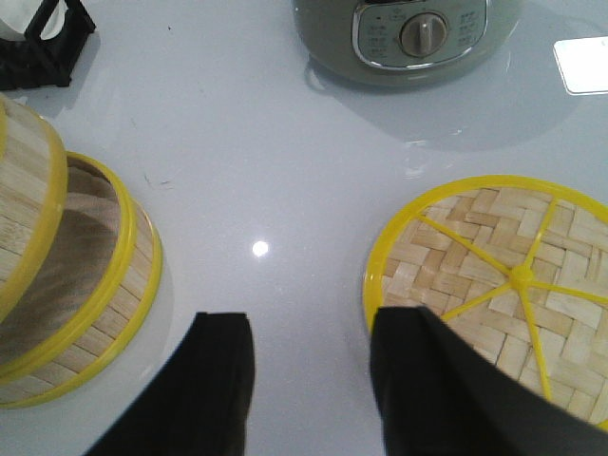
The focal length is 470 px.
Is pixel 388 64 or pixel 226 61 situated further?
pixel 226 61

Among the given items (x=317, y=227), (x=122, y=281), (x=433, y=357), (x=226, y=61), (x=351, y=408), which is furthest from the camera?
(x=226, y=61)

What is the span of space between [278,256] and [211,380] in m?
0.342

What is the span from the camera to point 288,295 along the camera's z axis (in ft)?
1.311

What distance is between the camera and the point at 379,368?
0.315 feet

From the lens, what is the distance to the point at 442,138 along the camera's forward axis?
46.6cm

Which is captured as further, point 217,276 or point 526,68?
point 526,68

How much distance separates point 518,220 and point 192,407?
353mm

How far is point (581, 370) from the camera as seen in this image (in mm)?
309

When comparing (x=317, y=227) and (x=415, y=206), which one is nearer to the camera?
(x=415, y=206)

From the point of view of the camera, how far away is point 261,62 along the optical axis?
56.8cm

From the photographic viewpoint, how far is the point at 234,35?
603 mm

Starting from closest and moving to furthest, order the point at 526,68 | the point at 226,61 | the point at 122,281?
the point at 122,281 → the point at 526,68 → the point at 226,61

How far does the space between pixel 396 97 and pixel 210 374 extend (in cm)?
46.7

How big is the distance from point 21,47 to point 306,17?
0.364 metres

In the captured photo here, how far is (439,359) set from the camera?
0.280 ft

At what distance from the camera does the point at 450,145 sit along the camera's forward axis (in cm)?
46.0

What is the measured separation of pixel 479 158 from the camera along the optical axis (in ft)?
1.469

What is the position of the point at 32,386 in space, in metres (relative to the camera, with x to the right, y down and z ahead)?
(-0.201, 0.127, 0.353)

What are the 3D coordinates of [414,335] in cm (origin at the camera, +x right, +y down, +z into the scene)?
(2.3, 2.4, 9.5)

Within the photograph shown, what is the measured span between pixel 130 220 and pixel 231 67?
0.265m

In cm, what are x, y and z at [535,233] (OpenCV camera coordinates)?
(17.9, 1.2, 36.1)

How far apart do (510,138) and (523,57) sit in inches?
4.55
